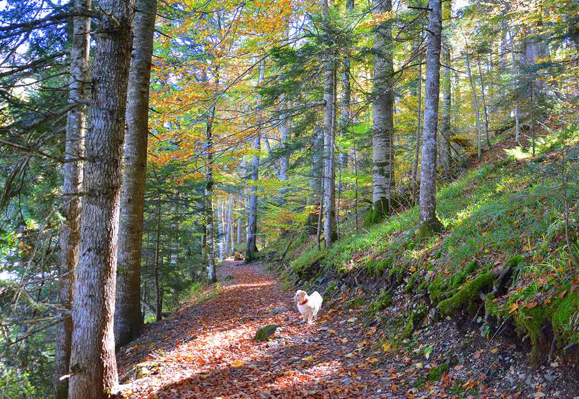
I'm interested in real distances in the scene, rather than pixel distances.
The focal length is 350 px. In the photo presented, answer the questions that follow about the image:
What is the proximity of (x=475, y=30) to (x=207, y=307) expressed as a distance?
46.9 feet

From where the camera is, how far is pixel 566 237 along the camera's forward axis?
376cm

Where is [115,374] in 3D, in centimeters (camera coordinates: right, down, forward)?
(-249, 251, 509)

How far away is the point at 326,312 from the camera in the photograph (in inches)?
316

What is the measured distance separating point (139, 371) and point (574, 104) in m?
12.3

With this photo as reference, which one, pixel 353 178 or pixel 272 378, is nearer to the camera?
pixel 272 378

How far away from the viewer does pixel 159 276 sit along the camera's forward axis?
13.1 meters

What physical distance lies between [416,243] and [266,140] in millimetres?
18490

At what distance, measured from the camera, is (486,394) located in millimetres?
3622

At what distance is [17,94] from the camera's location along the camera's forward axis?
22.3 feet

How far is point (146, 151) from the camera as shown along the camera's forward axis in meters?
7.78

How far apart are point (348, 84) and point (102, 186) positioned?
8.90 metres

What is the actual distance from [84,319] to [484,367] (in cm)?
501

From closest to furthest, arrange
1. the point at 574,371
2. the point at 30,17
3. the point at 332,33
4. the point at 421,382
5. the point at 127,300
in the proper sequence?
the point at 574,371 → the point at 421,382 → the point at 30,17 → the point at 127,300 → the point at 332,33

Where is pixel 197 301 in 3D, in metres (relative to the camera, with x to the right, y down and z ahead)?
(-3.06, 3.42, 11.81)

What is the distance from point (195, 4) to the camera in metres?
8.59

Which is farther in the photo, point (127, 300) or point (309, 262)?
point (309, 262)

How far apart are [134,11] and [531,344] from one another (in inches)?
245

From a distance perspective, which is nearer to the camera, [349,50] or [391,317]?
[391,317]

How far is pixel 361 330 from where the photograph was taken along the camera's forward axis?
255 inches

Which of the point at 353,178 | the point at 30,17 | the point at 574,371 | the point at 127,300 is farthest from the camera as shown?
the point at 353,178

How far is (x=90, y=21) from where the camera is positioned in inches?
279

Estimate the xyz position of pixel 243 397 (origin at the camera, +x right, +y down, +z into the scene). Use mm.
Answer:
(-608, 2636, 4674)
